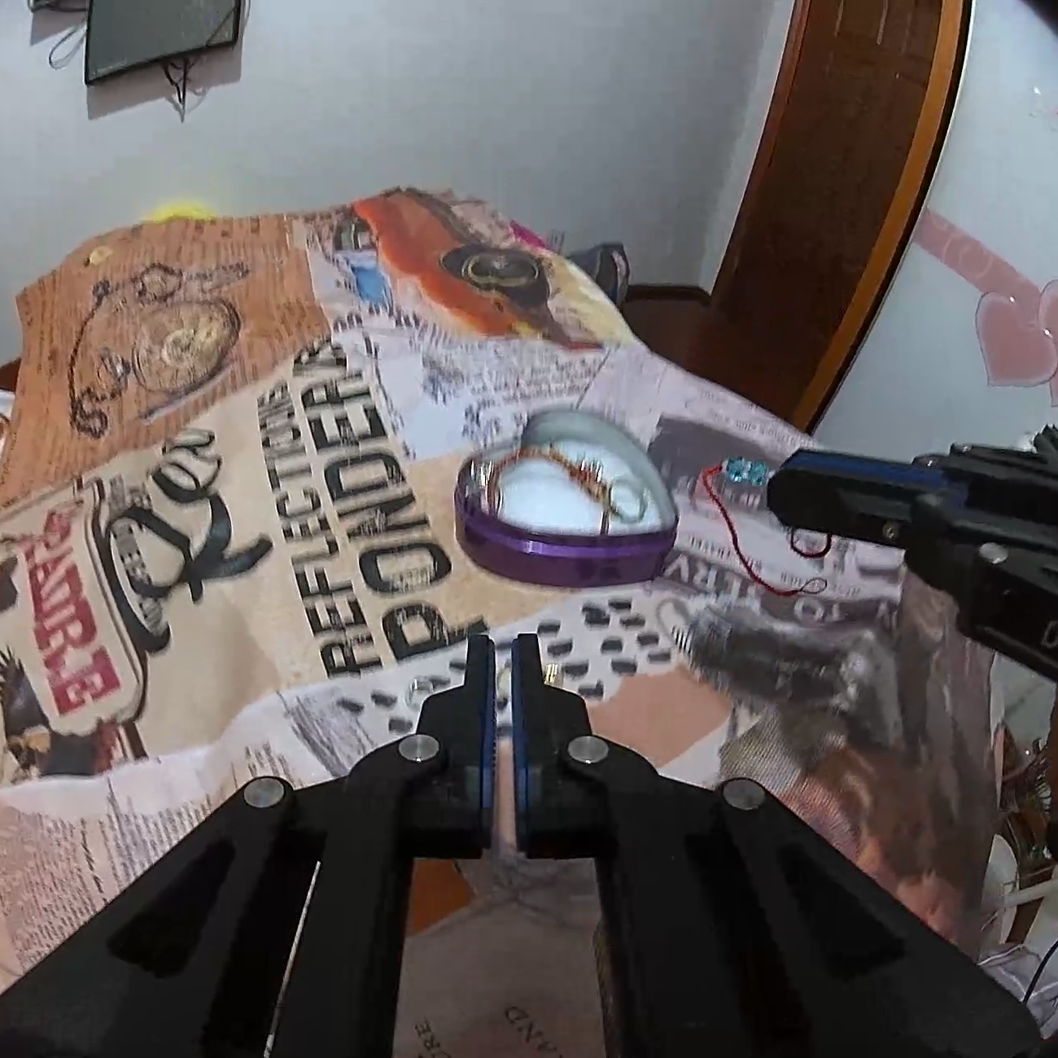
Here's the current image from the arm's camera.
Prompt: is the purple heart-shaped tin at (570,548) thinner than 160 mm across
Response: Yes.

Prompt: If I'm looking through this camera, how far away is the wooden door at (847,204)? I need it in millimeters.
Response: 1176 mm.

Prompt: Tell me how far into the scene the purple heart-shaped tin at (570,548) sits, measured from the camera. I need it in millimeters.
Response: 202 mm.

